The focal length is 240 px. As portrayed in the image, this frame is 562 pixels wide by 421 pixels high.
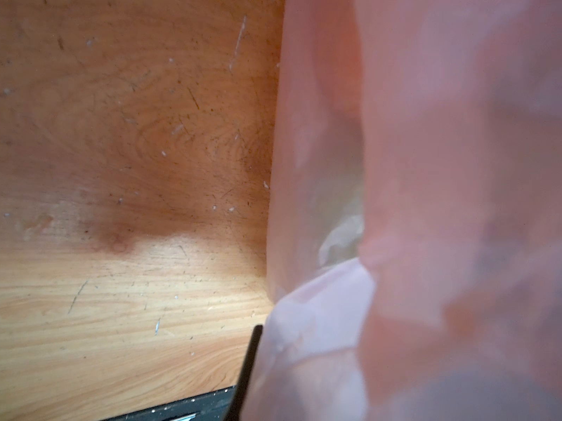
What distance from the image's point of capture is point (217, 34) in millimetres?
98

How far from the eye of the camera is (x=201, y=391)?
0.568 ft

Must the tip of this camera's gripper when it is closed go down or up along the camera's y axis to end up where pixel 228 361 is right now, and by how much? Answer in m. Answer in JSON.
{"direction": "down", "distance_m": 0.056}

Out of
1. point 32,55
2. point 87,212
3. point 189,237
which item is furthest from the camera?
point 189,237

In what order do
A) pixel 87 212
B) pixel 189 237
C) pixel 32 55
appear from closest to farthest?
pixel 32 55, pixel 87 212, pixel 189 237

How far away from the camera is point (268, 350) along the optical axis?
0.267ft

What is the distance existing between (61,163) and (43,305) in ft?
0.21

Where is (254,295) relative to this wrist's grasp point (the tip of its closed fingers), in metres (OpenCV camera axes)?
(-0.011, 0.006, 0.067)

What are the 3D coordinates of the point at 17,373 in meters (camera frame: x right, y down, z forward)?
(-0.130, 0.075, 0.110)

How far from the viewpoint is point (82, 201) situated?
0.10 metres

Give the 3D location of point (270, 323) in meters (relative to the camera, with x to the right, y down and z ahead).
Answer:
(-0.005, 0.042, 0.096)

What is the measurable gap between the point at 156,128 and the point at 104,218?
0.05 m

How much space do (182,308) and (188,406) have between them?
0.09m

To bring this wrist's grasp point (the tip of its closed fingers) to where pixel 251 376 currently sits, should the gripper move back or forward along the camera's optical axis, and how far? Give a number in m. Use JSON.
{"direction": "back", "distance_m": 0.025}

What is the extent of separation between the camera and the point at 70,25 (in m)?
0.08

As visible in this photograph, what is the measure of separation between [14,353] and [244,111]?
155 mm

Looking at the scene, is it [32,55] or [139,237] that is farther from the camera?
[139,237]

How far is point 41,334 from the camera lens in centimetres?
10.9

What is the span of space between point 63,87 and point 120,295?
9.4 cm

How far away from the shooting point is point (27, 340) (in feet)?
0.35

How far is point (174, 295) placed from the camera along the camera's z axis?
13.5 cm

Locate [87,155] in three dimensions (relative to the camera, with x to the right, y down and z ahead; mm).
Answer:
(-81, -22, 92)

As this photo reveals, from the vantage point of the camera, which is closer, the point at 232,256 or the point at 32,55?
the point at 32,55

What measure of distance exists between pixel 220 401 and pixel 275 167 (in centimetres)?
18.0

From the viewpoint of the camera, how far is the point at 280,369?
7.4 centimetres

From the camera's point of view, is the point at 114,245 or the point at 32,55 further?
the point at 114,245

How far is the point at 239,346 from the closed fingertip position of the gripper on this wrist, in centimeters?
9.4
